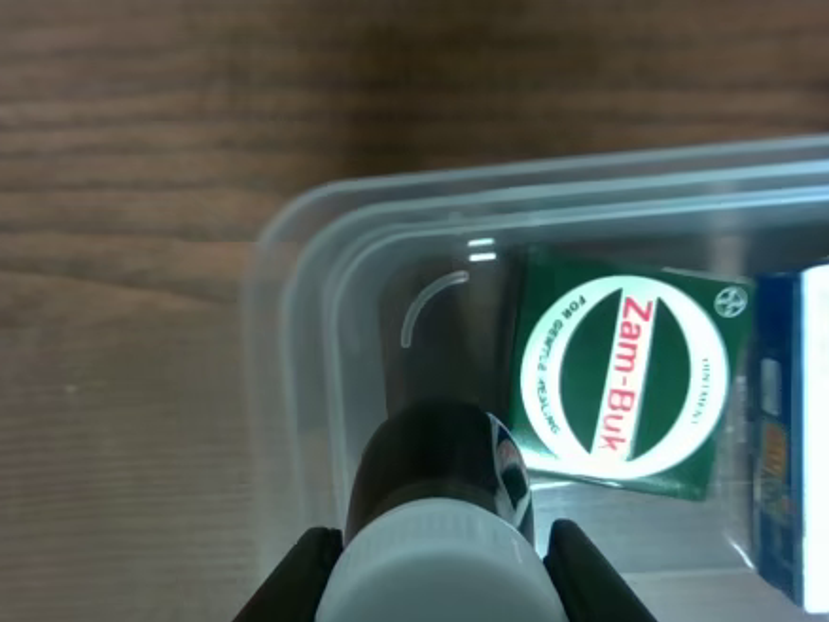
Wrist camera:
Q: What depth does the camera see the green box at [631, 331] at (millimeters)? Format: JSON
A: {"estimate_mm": 164}
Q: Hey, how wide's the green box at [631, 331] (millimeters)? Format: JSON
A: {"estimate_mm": 59}
